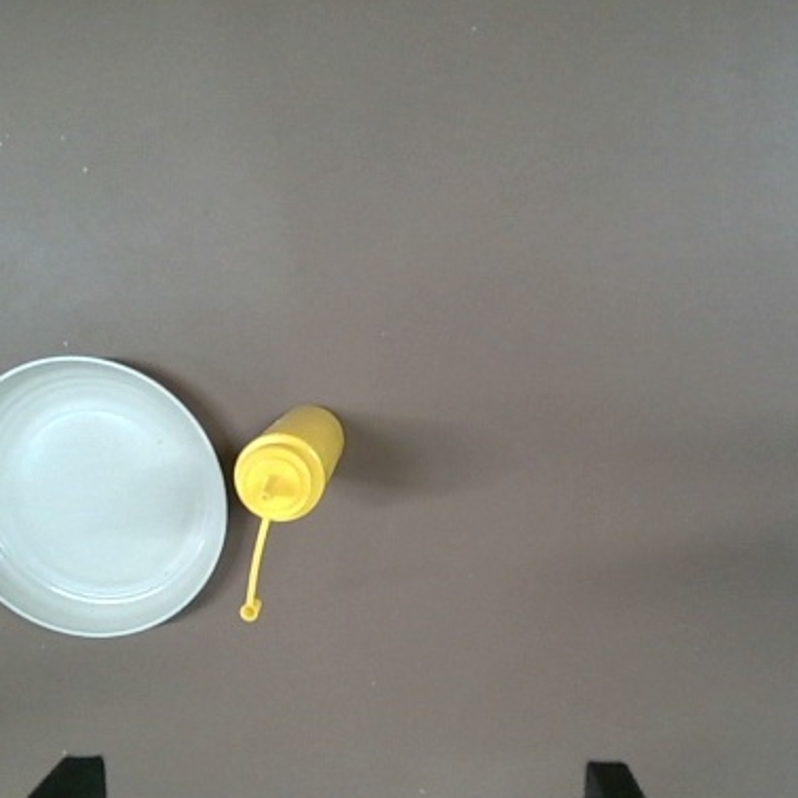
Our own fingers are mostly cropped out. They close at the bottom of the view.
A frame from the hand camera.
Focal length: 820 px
The distance from the fingertips to the yellow bottle is 10.6 inches.
